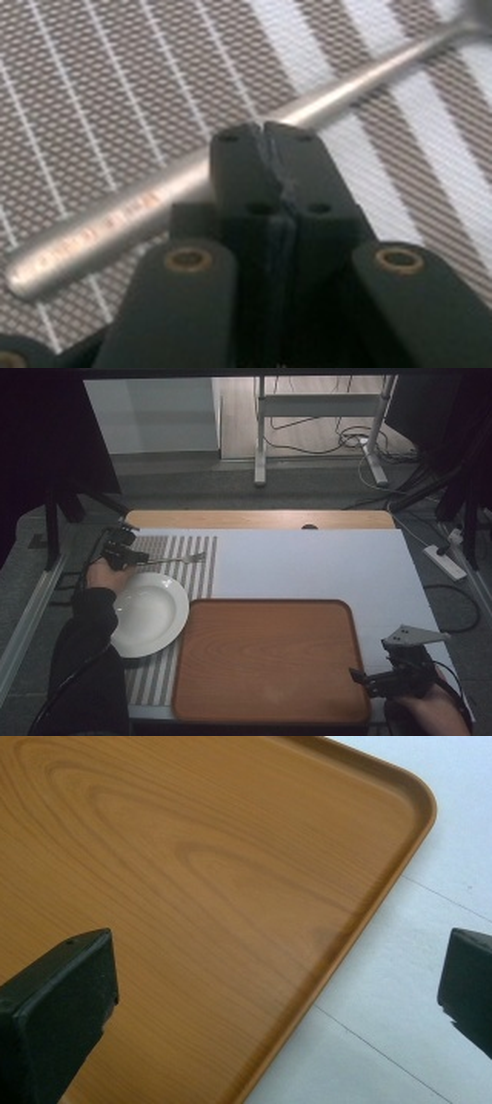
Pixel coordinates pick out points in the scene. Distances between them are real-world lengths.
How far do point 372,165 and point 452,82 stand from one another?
0.03 metres

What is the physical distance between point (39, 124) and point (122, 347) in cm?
8.4

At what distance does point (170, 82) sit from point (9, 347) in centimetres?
8.7

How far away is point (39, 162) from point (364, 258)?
0.265 feet

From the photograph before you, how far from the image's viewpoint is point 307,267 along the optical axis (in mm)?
83

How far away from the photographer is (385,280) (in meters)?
0.08

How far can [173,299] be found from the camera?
70 mm

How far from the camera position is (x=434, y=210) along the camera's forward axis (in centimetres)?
13.9

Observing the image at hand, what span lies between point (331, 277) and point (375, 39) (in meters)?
0.08

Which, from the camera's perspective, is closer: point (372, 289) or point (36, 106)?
point (372, 289)

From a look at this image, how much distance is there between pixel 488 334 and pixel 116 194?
0.09m

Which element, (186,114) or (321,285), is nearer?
(321,285)

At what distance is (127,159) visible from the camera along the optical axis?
0.13 m

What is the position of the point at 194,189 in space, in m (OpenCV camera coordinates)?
(-0.012, 0.001, 0.132)

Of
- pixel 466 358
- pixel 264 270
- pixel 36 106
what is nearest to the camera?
pixel 466 358

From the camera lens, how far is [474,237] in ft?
0.45

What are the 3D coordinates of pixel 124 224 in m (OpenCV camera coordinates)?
(-0.027, 0.009, 0.127)

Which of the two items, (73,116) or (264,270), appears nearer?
(264,270)

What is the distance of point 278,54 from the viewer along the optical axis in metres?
0.14

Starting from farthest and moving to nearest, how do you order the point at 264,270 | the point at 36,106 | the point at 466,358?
the point at 36,106 > the point at 264,270 > the point at 466,358

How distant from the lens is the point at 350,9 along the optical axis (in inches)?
5.93

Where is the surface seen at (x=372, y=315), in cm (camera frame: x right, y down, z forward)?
(1.6, 1.6, 7.2)

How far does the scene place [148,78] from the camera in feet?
0.45
